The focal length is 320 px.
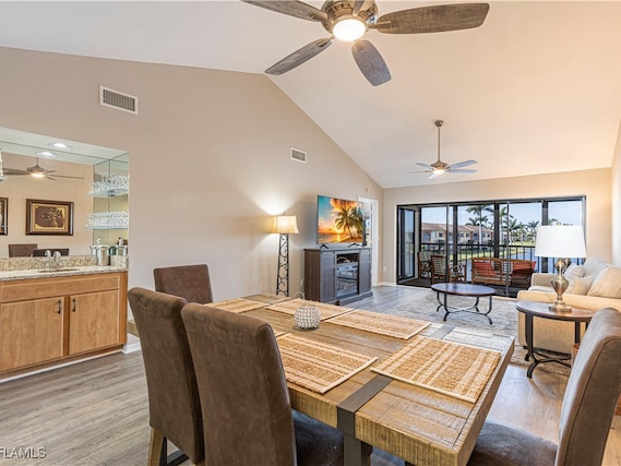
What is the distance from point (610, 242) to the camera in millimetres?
5429

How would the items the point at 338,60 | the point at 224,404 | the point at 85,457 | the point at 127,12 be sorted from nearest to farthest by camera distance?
the point at 224,404 → the point at 85,457 → the point at 127,12 → the point at 338,60

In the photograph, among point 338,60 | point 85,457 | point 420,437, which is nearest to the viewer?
point 420,437

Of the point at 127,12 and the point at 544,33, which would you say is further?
the point at 544,33

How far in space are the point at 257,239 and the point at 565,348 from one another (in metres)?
3.96

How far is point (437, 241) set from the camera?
24.9 feet

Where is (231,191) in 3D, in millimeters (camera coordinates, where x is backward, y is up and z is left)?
(-4515, 576, 1084)

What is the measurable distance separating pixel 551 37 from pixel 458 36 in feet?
3.00

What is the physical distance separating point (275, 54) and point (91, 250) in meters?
3.20

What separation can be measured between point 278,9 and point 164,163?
2.48 metres

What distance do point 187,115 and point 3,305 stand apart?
261 centimetres

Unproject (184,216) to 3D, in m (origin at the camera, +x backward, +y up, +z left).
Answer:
(-3.98, 0.20, 1.52)

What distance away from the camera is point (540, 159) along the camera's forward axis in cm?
564

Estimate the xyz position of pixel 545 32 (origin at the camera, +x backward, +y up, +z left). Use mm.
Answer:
(-3213, 2042, -2388)

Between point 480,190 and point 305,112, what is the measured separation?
13.2ft

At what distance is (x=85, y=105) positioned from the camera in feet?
10.6

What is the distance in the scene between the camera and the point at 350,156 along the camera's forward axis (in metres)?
6.89

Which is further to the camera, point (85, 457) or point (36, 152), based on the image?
point (36, 152)

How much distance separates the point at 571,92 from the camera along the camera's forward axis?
158 inches

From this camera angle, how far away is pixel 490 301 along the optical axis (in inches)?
192

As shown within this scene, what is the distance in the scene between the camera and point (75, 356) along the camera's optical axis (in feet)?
10.5

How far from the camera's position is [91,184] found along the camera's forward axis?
378 cm
